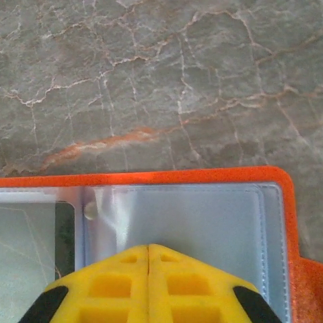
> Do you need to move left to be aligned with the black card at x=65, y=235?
yes
